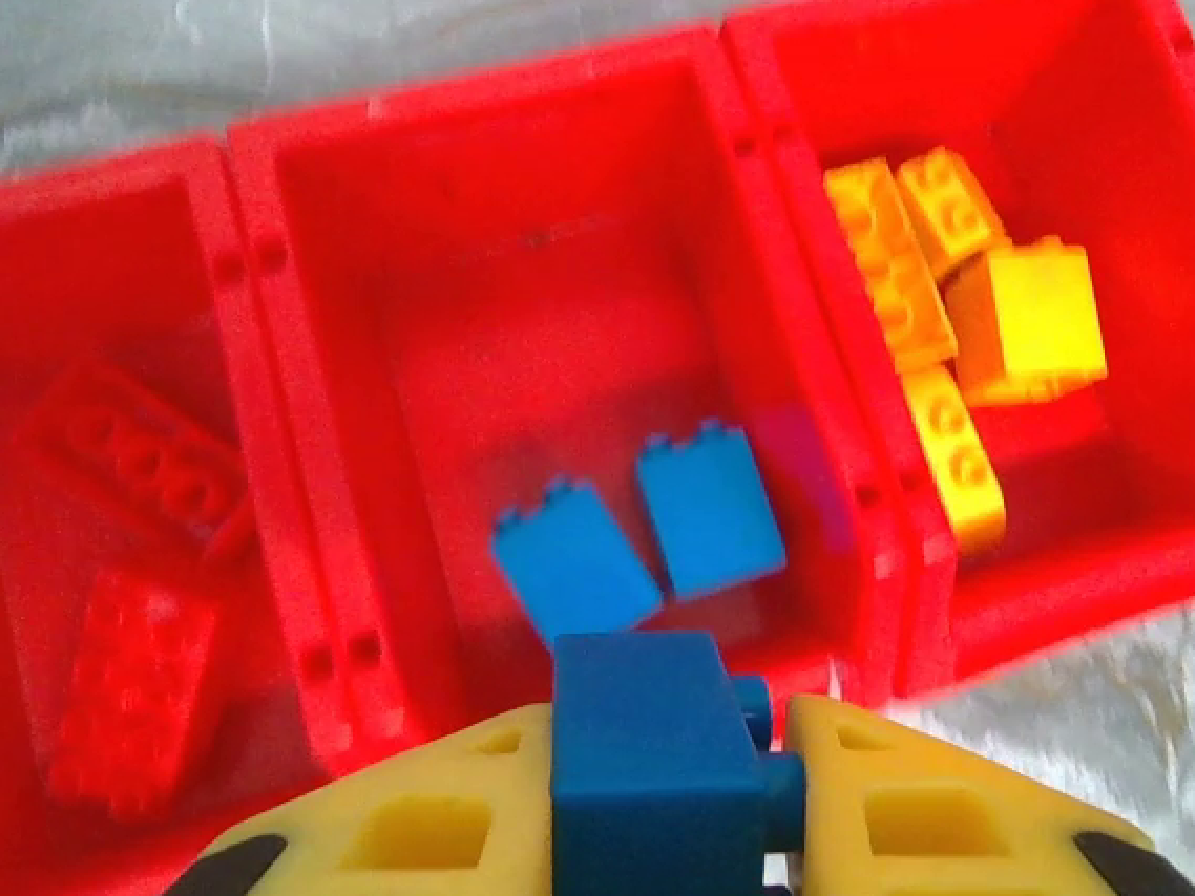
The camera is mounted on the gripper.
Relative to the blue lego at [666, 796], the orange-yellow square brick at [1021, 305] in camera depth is farther.
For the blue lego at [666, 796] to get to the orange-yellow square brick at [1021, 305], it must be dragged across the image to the right.
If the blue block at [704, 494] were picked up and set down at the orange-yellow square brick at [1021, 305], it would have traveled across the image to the right.
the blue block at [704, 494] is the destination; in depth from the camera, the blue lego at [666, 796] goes farther
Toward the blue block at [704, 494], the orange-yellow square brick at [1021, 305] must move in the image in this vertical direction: down.
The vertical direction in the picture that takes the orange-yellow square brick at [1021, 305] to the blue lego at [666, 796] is down.
